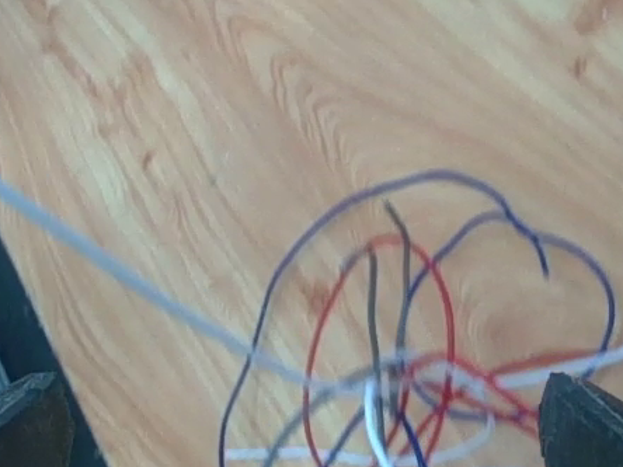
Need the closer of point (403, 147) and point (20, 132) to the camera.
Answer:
Point (403, 147).
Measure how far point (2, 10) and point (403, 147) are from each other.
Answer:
0.304 meters.
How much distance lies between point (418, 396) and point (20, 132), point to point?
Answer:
0.287 meters.
